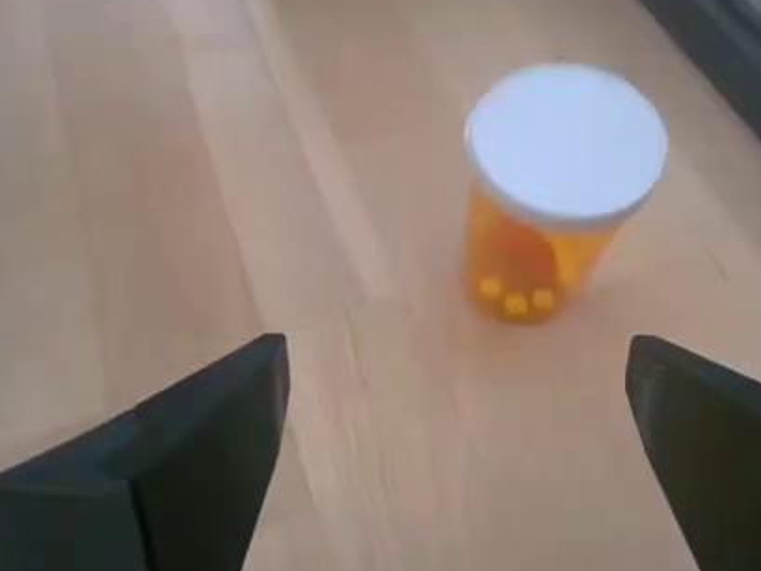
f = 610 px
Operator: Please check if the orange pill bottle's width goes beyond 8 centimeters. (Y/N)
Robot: N.
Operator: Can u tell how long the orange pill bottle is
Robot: Roughly 7.2 centimeters.
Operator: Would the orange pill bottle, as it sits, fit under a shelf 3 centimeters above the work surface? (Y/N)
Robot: N.
